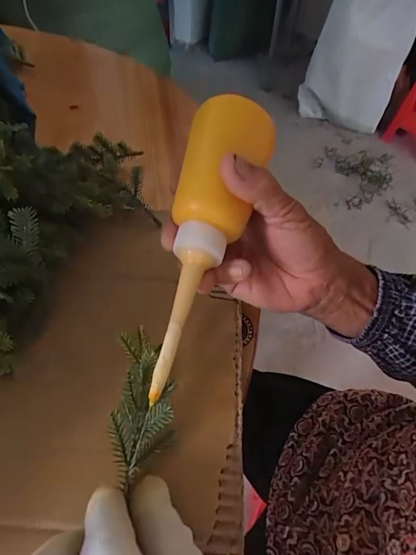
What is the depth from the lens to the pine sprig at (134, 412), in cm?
19.6
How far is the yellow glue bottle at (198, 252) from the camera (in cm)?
19.7
